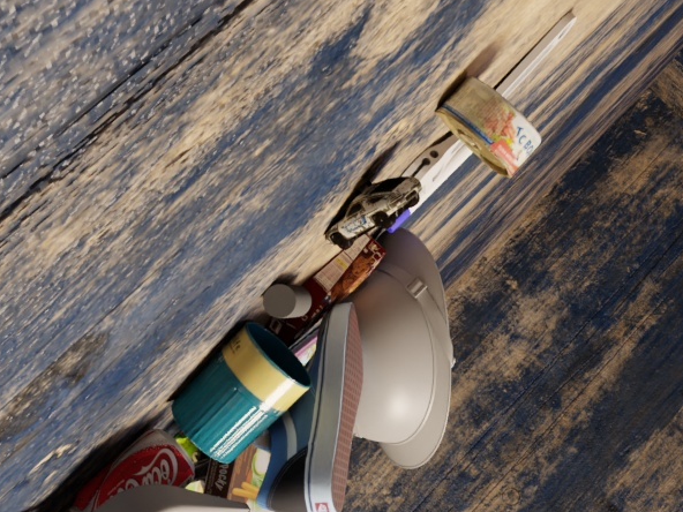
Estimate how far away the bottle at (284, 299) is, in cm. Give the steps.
Edge pixels: (262, 301), (312, 301)
Physical span ≈ 4.5 cm
Span in pixels = 312 − 262 = 50 px
Focal length ≈ 1060 px
Depth = focal length × physical span / span in pixels = 1060 × 4.5 / 50 = 95.4 cm
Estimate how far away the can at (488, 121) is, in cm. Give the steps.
Edge pixels: (452, 92), (528, 159)
Physical span ≈ 8.7 cm
Span in pixels = √((528 − 452)² + (159 − 92)²) = 101 px
Depth = focal length × physical span / span in pixels = 1060 × 8.7 / 101 = 91.3 cm
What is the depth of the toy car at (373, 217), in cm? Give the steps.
Edge pixels: (332, 243), (416, 177)
Physical span ≈ 9.2 cm
Span in pixels = √((416 − 332)² + (243 − 177)²) = 107 px
Depth = focal length × physical span / span in pixels = 1060 × 9.2 / 107 = 91.1 cm
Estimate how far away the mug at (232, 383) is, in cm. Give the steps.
Edge pixels: (286, 346), (191, 441)
Physical span ≈ 12.5 cm
Span in pixels = √((286 − 191)² + (441 − 346)²) = 134 px
Depth = focal length × physical span / span in pixels = 1060 × 12.5 / 134 = 98.9 cm
